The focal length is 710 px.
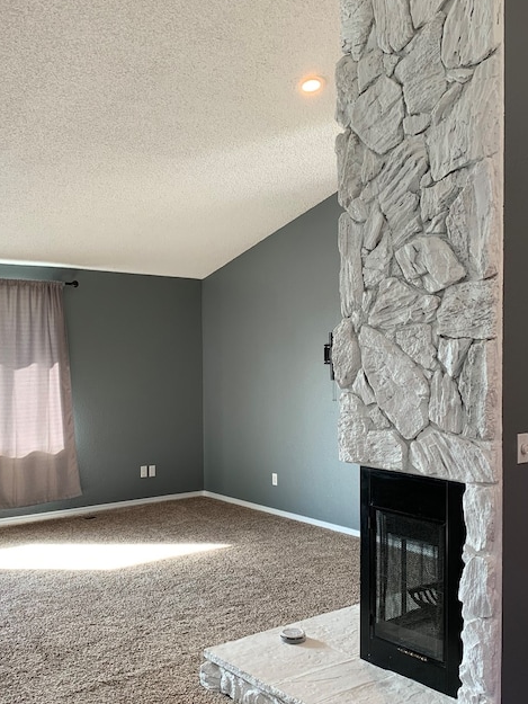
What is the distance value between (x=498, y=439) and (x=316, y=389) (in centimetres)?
363

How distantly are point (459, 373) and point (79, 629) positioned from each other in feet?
7.98

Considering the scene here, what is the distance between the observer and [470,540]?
92.2 inches

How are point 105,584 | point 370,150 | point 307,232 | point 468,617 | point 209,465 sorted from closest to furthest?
point 468,617 < point 370,150 < point 105,584 < point 307,232 < point 209,465

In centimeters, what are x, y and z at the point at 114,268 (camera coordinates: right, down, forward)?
(-140, -77, 666)

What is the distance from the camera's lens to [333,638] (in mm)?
2971

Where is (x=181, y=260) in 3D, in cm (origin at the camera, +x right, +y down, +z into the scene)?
(-77, -85, 670)

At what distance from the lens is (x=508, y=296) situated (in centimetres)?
236

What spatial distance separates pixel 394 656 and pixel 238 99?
307 cm

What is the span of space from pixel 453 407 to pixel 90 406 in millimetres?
4709

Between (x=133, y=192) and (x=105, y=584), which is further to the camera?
(x=133, y=192)

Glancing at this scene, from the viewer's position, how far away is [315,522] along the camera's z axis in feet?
19.4

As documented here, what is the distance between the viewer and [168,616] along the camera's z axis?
12.3 ft

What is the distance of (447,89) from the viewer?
2454 millimetres

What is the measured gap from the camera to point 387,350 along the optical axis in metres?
2.66

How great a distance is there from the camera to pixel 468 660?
7.63ft

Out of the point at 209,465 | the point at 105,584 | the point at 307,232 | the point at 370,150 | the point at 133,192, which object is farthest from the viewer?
the point at 209,465

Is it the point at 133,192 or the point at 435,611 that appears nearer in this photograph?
the point at 435,611

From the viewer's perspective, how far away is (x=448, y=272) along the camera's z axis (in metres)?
2.42

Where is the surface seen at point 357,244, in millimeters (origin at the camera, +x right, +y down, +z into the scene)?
(366, -417, 2807)

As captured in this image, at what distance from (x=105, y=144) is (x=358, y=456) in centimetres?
268

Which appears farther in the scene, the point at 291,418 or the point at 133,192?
the point at 291,418

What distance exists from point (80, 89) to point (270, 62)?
1.01 metres
